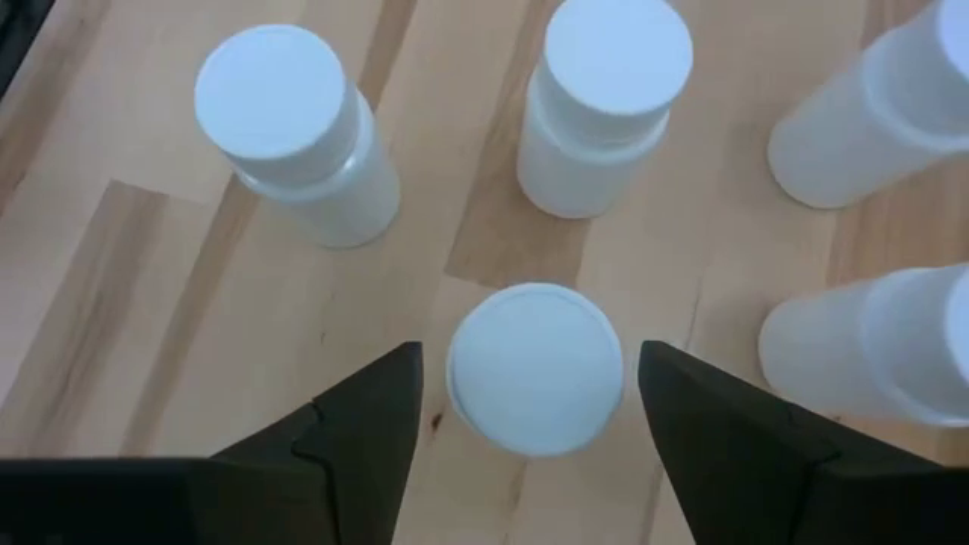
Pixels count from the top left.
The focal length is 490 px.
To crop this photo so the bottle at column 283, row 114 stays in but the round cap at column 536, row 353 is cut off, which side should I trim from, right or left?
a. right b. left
a
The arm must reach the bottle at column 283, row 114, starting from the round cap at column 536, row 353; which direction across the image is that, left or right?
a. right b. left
b
